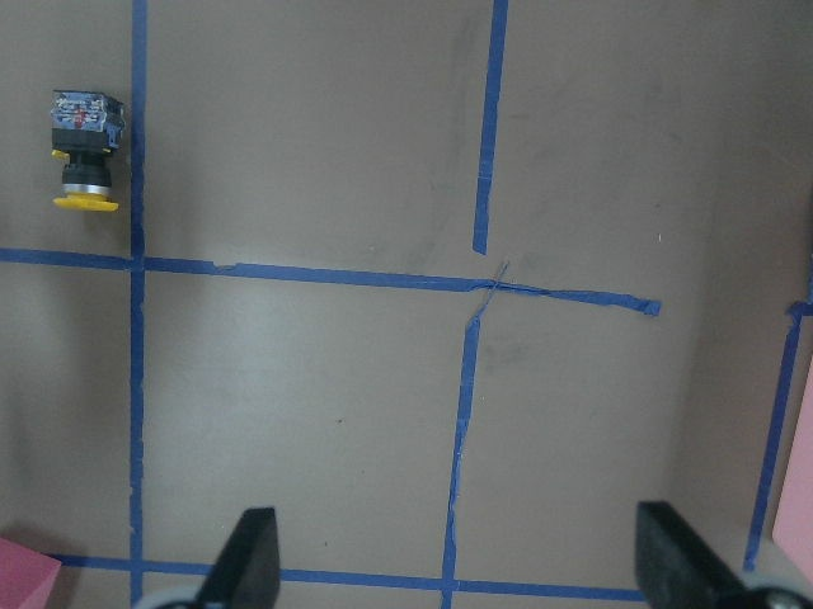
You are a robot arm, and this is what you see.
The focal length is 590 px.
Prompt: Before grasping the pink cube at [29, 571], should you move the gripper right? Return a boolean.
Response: false

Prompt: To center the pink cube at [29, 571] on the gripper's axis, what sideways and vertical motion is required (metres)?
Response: left by 0.296 metres, down by 0.168 metres

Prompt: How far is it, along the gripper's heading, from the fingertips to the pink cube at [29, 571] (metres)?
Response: 0.256 metres

